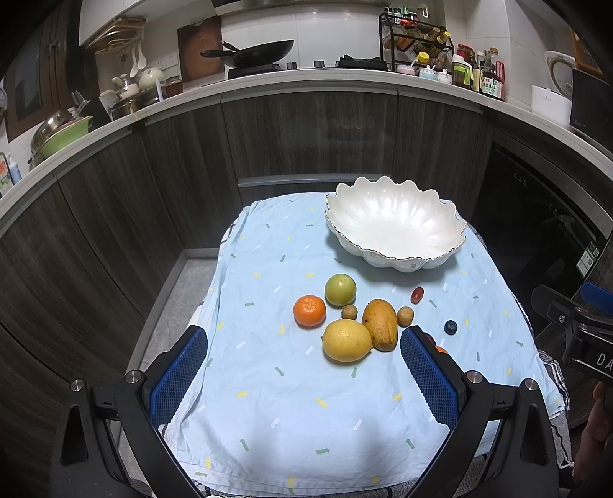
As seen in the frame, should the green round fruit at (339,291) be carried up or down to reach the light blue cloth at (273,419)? Down
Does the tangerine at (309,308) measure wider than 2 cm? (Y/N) Y
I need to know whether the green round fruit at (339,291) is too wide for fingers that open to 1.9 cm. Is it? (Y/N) Y
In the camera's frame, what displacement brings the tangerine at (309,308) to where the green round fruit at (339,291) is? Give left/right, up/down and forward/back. Right by 4.3 cm, then up by 2.1 cm, then forward by 1.8 cm
